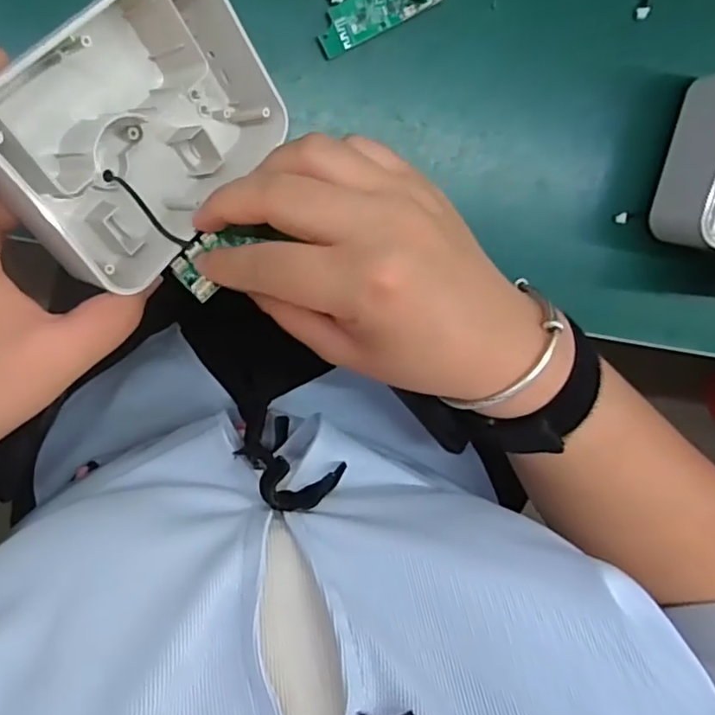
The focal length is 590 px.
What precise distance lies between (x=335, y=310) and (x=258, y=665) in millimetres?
121

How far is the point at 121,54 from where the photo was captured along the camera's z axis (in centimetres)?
24.6

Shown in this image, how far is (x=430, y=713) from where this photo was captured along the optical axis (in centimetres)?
20.3

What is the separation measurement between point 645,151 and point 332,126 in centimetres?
18.7

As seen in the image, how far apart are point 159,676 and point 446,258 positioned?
174 millimetres

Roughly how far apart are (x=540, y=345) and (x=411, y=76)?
6.50 inches

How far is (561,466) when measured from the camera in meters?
0.308

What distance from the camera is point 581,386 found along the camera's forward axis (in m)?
0.282

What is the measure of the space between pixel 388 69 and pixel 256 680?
11.50 inches

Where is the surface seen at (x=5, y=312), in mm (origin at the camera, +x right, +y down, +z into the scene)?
(-137, -18, 210)

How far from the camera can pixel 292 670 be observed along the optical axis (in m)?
0.210

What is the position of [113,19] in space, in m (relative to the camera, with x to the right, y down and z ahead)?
(-0.110, -0.154, 0.238)

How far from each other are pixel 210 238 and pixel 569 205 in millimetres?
223

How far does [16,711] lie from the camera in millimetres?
178

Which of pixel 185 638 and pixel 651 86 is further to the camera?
pixel 651 86

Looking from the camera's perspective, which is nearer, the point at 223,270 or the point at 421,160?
the point at 223,270

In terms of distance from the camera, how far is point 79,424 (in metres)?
0.374

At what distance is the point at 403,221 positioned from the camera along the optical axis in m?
0.221

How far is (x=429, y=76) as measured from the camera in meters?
0.323

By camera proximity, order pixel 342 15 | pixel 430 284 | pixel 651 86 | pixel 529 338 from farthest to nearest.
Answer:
1. pixel 651 86
2. pixel 342 15
3. pixel 529 338
4. pixel 430 284

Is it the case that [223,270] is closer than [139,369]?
Yes

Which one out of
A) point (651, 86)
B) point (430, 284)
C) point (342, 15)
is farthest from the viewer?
point (651, 86)

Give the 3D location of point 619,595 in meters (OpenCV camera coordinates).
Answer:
(0.091, 0.083, 0.250)
